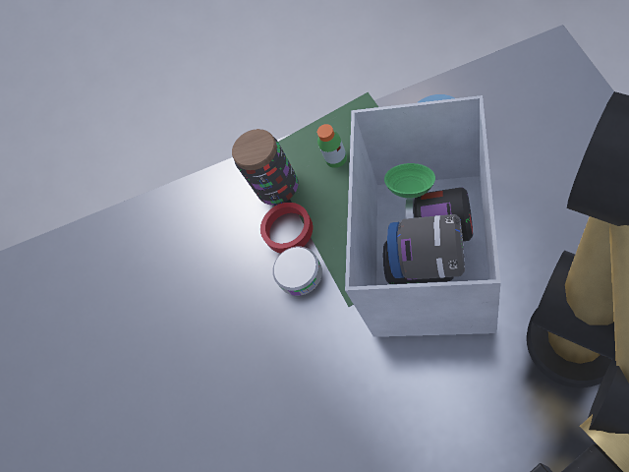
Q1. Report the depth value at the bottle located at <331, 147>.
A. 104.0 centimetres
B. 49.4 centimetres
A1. A.

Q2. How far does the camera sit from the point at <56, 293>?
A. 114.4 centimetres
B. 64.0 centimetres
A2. A.

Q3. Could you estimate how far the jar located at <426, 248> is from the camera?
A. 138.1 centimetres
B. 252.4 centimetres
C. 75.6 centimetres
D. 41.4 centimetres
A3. C.

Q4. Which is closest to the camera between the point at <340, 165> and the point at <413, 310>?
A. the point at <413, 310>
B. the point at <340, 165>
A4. A.

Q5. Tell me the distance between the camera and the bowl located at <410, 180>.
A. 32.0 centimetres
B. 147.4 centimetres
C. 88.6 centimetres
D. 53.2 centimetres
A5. C.

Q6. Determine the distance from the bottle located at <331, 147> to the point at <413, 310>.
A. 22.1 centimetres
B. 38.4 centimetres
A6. B.

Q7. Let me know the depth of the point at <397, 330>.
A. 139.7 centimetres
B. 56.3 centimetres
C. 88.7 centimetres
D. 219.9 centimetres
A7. C.

